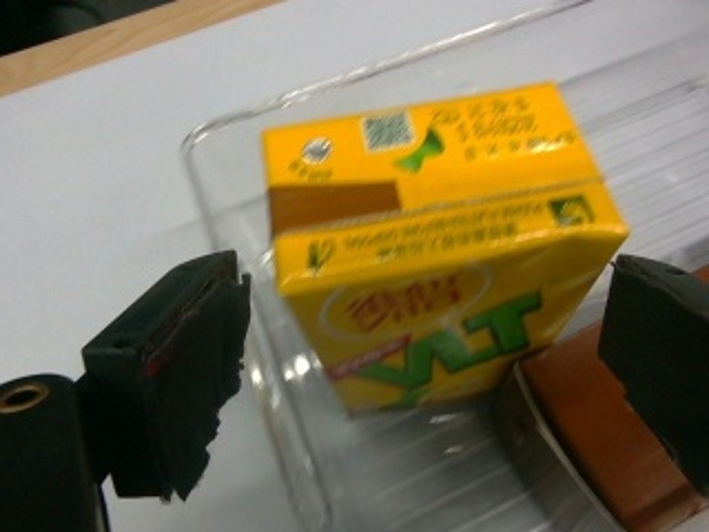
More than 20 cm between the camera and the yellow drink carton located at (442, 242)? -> No
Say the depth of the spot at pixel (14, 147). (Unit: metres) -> About 0.278 m.
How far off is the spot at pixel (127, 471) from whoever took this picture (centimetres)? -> 6.9 cm or so.
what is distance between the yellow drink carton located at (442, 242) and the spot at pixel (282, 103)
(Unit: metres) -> Best guess: 0.216 m.
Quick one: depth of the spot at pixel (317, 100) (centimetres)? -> Roughly 27.0 cm from the viewpoint.
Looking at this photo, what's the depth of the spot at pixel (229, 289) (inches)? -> Roughly 3.5 in from the viewpoint.
